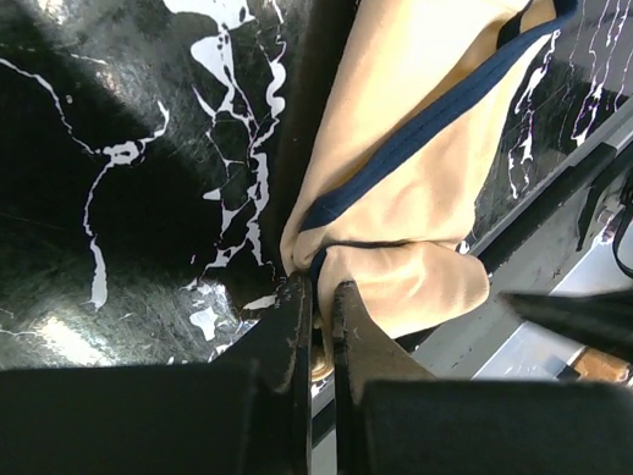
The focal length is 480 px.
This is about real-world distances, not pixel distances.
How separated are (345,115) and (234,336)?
0.198 ft

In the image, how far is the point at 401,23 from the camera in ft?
0.36

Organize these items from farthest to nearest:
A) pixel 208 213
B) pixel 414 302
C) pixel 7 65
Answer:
pixel 414 302 → pixel 208 213 → pixel 7 65

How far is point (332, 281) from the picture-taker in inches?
5.30

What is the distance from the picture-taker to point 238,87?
0.10 metres

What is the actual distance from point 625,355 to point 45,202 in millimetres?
151

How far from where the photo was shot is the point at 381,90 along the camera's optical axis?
0.387ft

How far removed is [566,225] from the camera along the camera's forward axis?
1.063 ft

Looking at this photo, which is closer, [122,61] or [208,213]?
[122,61]

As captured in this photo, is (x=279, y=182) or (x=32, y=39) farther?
(x=279, y=182)

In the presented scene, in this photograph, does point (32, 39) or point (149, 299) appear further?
point (149, 299)

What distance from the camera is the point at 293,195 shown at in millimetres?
135

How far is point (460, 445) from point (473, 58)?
0.403 feet

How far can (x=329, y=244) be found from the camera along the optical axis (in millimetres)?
137

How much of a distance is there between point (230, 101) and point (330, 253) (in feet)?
0.17

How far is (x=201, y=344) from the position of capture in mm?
144

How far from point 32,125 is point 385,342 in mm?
74

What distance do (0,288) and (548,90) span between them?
21.2cm

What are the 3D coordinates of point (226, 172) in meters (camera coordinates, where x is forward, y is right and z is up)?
(0.116, -0.022, 0.016)

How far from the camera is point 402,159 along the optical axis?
127 mm

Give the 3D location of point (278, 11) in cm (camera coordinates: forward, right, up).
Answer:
(10.1, -0.8, 4.9)

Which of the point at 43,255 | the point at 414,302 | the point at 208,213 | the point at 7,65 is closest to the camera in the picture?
the point at 7,65

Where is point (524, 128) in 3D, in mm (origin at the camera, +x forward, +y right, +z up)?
(210, 94, 49)
